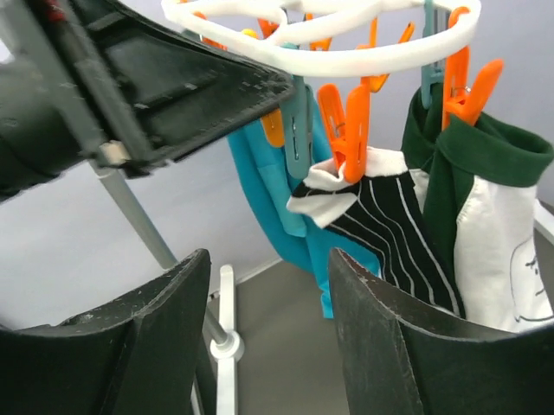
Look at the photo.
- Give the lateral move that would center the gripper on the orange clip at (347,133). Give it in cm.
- Right by 4.6 centimetres
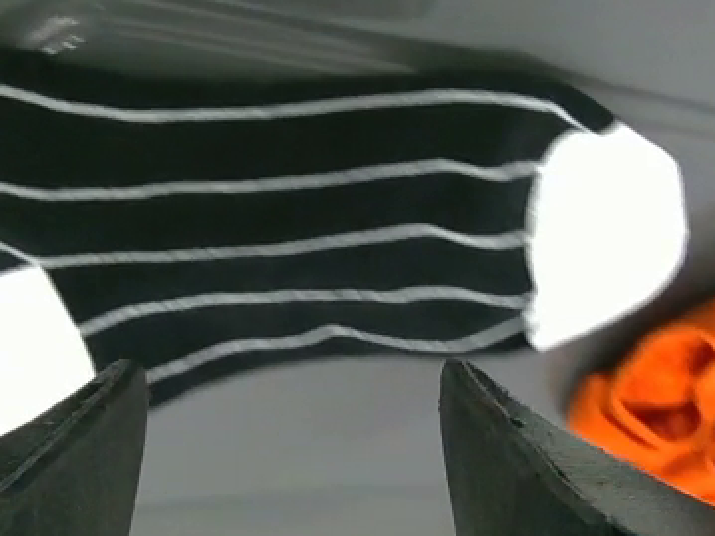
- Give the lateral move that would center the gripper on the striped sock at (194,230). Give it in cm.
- Left by 2.2 centimetres
